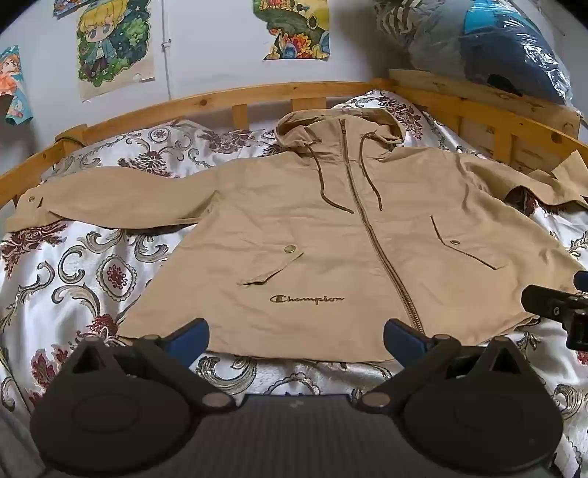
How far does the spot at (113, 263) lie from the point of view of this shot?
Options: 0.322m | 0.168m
0.322m
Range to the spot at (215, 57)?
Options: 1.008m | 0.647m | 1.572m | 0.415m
0.647m
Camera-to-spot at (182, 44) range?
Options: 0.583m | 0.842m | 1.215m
0.583m
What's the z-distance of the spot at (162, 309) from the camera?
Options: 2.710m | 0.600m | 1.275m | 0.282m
0.282m
